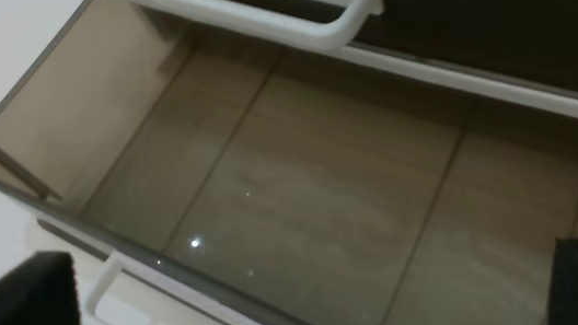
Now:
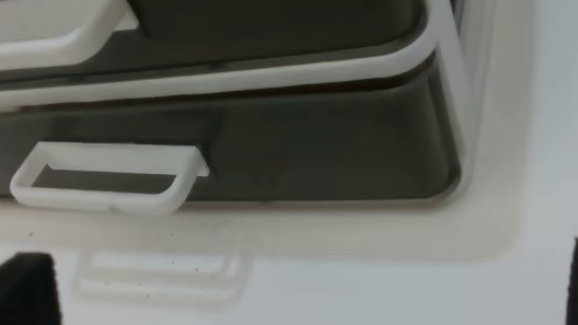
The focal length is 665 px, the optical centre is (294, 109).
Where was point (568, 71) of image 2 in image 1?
out of view
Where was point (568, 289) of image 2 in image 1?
on the gripper
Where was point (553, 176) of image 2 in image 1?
out of view
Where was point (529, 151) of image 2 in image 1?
out of view
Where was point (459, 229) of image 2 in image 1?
out of view
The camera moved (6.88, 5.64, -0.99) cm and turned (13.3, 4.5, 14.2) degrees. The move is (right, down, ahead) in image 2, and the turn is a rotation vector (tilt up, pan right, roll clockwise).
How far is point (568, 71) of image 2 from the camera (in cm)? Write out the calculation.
Same point in image 1: out of view, so can't triangulate
Estimated depth ≈ 37.0 cm
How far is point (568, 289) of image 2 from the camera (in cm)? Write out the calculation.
Same point in image 1: it moves with the camera, so can't triangulate
Estimated depth ≈ 10.6 cm
